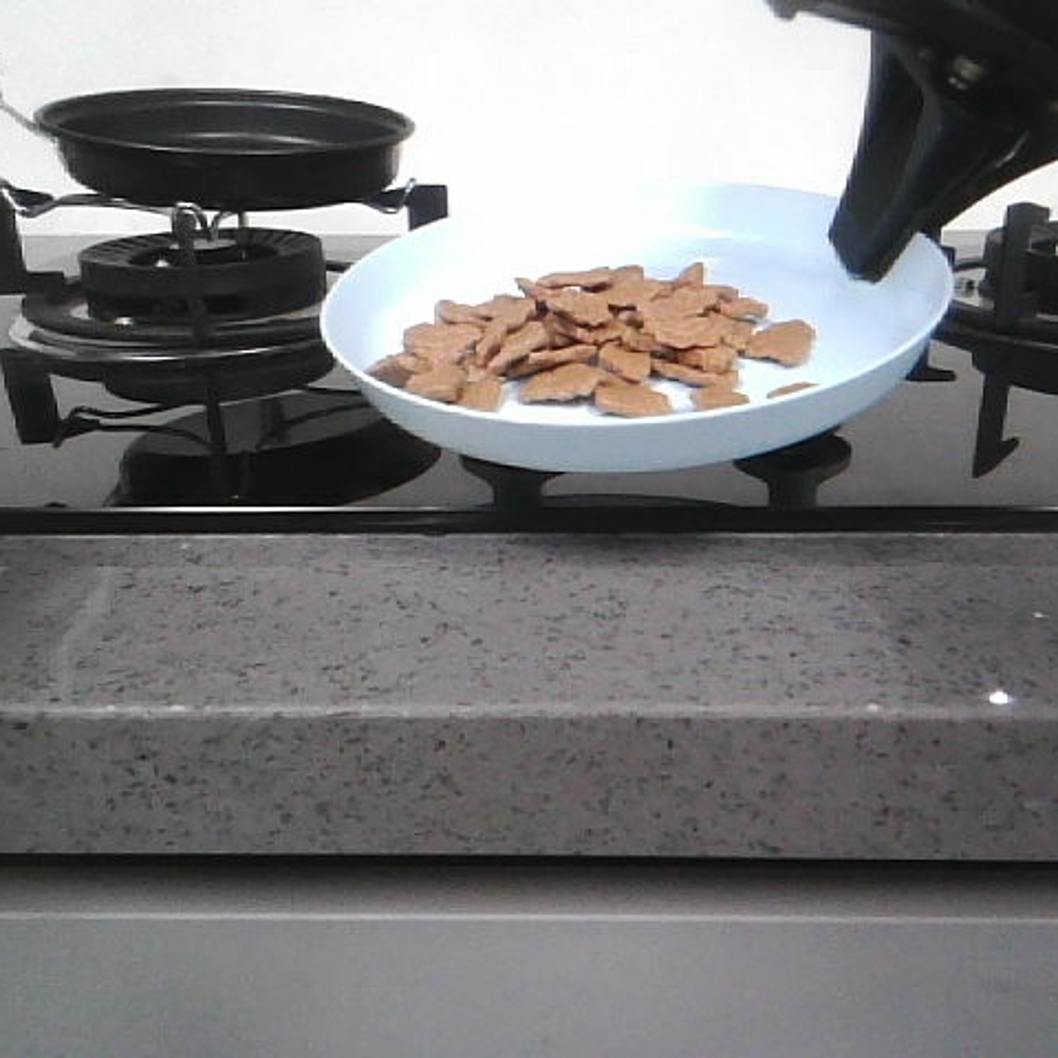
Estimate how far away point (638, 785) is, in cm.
24.0
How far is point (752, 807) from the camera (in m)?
0.241
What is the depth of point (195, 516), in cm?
31.5
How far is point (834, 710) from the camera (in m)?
0.232
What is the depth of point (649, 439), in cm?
25.2
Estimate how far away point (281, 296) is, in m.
0.497
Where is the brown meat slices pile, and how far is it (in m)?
(662, 340), 0.300 m
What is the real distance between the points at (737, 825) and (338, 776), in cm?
8.9
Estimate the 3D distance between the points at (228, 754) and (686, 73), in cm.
63.6
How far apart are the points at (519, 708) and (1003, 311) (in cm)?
31.7
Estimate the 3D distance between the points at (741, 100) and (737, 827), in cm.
62.6
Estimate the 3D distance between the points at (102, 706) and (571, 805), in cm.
10.5
